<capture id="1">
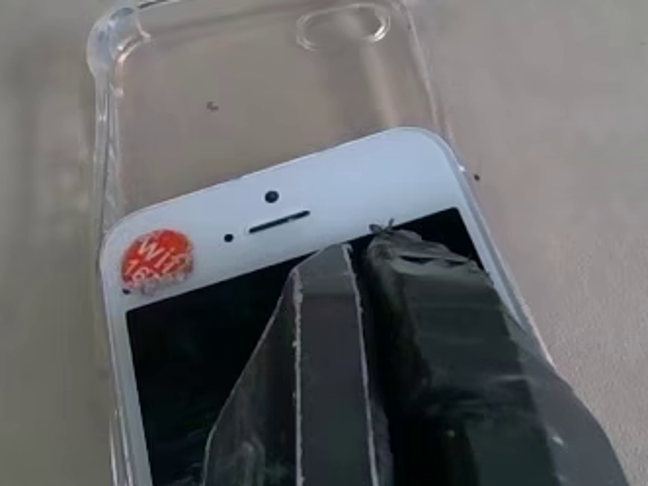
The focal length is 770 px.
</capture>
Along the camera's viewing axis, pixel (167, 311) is 11 cm out.
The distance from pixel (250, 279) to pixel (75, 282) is 3 cm.
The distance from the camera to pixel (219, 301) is 11 cm.
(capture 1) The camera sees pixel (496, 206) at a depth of 12 cm.
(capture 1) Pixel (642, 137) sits 13 cm from the camera.
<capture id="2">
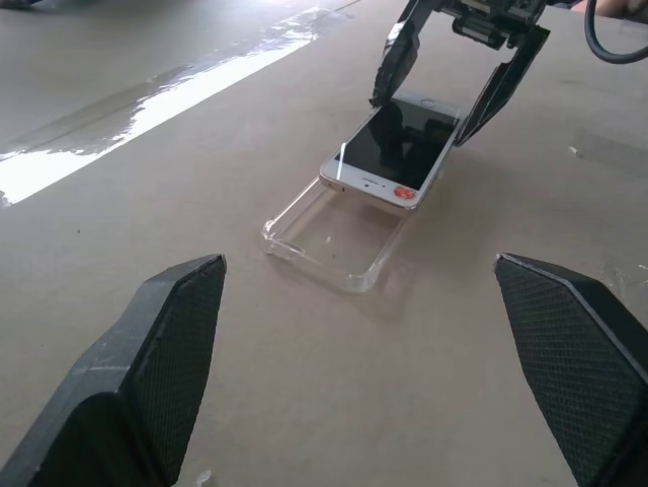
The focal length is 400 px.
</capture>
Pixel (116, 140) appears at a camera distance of 25 cm.
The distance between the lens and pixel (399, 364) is 16 cm.
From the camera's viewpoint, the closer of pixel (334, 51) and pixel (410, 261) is pixel (410, 261).
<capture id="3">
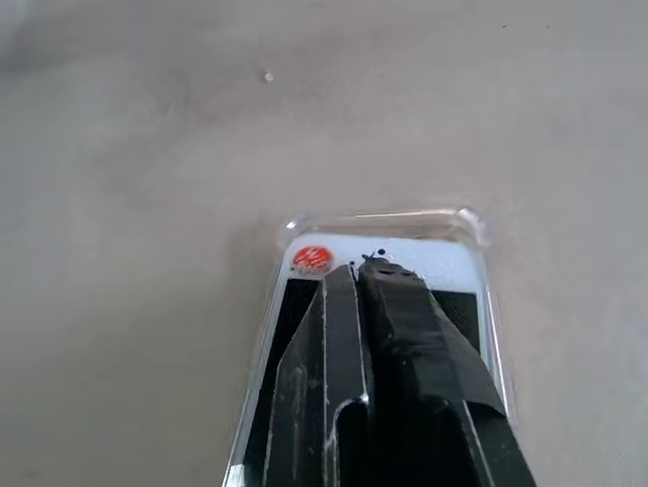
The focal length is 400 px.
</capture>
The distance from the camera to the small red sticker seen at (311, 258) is 12 cm.
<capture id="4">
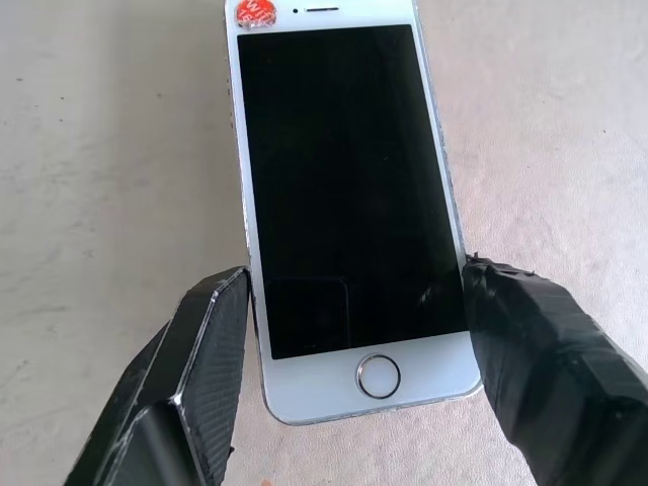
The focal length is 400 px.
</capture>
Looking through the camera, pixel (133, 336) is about 11 cm away.
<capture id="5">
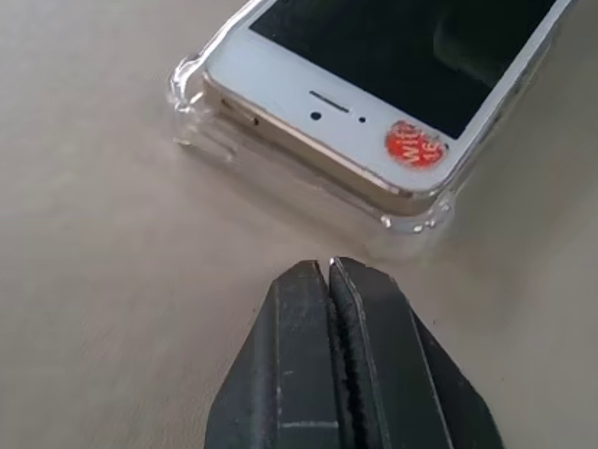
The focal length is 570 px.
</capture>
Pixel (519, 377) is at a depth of 10 cm.
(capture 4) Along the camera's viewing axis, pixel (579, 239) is 13 cm out.
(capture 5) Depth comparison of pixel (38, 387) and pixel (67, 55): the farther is pixel (67, 55).
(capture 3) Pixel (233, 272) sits 12 cm from the camera.
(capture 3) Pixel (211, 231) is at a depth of 13 cm.
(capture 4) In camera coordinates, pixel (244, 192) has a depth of 10 cm.
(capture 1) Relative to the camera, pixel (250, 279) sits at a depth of 11 cm.
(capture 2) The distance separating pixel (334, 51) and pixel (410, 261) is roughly 25 cm.
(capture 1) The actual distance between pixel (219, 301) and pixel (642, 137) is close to 7 cm.
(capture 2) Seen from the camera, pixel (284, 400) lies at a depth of 14 cm.
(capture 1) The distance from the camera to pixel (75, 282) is 12 cm.
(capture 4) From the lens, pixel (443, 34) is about 14 cm away.
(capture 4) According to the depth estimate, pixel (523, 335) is 7 cm from the camera.
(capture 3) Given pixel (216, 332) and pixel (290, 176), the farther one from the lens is pixel (290, 176).
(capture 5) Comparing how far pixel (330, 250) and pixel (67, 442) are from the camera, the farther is pixel (330, 250).
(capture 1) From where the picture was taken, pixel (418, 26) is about 14 cm away.
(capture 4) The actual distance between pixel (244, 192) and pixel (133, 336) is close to 5 cm.
